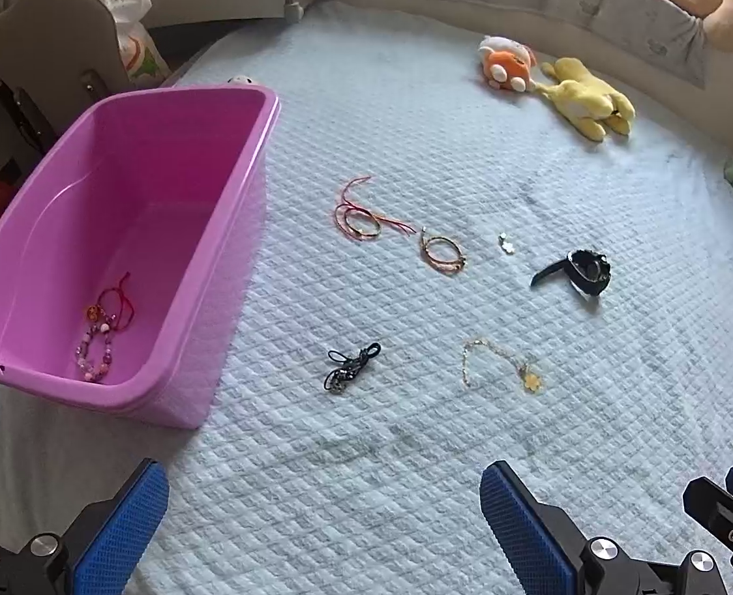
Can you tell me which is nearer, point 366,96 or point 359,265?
point 359,265

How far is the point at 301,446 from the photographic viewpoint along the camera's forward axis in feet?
1.220

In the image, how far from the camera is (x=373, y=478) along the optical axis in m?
0.366

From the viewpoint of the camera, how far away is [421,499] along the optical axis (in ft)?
1.179

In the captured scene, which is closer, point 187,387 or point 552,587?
point 552,587

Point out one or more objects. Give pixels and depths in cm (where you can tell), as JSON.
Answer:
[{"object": "orange bracelet", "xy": [441, 250]}, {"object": "black watch", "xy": [578, 272], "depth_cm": 50.9}, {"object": "red string bracelet", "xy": [360, 219]}, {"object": "chair", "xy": [64, 47]}, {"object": "beaded bracelet", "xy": [100, 343]}, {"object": "black cord bracelet", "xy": [350, 366]}]

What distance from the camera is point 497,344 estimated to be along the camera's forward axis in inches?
18.09

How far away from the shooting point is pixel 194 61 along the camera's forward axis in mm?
813

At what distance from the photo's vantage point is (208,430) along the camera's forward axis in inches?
14.64

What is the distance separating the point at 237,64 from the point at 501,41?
0.619 meters

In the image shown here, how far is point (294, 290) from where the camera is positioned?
469 millimetres

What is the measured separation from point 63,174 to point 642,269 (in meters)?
0.845

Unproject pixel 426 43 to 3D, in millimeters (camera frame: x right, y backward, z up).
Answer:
(173, -903, 678)

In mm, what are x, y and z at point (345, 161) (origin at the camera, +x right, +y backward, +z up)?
(-29, -597, 212)

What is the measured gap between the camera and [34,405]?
0.343 meters

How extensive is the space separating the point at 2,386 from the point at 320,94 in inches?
28.32

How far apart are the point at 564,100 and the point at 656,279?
17.95 inches

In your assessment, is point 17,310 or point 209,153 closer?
point 17,310
